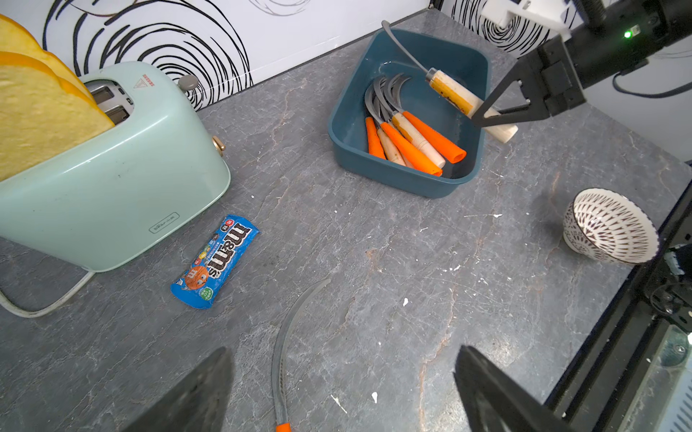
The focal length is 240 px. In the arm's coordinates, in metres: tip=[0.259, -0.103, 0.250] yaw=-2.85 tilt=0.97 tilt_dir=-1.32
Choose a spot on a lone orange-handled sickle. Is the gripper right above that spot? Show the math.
Lone orange-handled sickle: at (284, 336)
Going straight down, the gripper lands at: (333, 357)
Offset right in the picture ≈ -0.066 m
Offset up in the picture ≈ 0.022 m
Picture right, in the arm's axes = (cos(yaw), sin(yaw)) = (cos(-2.85), sin(-2.85)) = (-0.958, -0.287)
Picture up, in the arm's axes = (-sin(yaw), cos(yaw)) = (0.287, -0.958)
Move = offset right * picture right + offset up * picture up = -0.066 * (-0.958, -0.287) + 0.022 * (0.287, -0.958) = (0.070, -0.002) m
Target = tip + move = (0.259, -0.103) + (0.070, -0.002) = (0.329, -0.105) m
Length of the move = sqrt(0.070^2 + (-0.002)^2) = 0.070 m
Lined up (within 0.02 m)? 0.070 >= 0.02, so no
